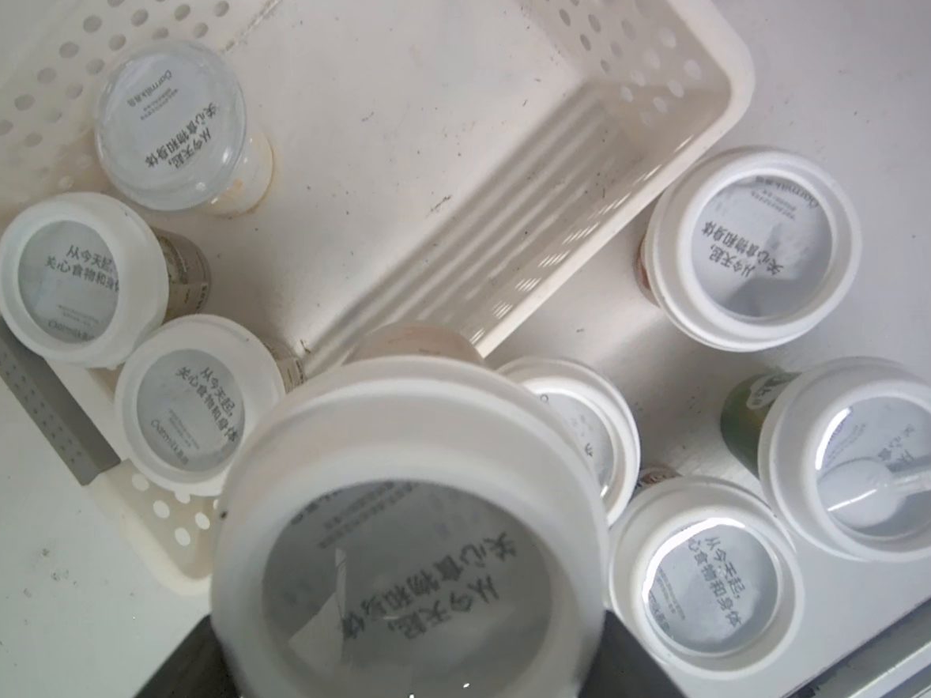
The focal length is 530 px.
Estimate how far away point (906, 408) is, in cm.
19.3
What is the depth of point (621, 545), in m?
0.209
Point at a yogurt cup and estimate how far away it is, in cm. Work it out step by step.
Location: (93, 277)
Edges: (10, 329), (154, 230)
Size in pixels = sqrt((154 - 10)**2 + (329 - 230)**2) = 175 px
Actual size ~ 7.2 cm
Depth = focal length * actual size / size in pixels = 530 * 7.2 / 175 = 21.8 cm
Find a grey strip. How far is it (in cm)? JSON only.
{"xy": [67, 428], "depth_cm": 22.1}
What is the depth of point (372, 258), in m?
0.285
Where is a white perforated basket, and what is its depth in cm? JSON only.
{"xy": [483, 53], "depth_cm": 27.3}
